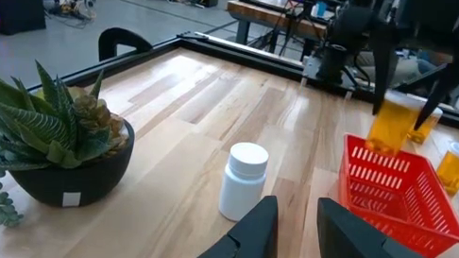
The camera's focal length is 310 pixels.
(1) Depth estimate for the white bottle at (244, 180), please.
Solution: Around 27.3 centimetres.
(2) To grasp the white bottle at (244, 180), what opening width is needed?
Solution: Something like 3.8 centimetres.
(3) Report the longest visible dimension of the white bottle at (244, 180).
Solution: About 8.0 centimetres, I think.
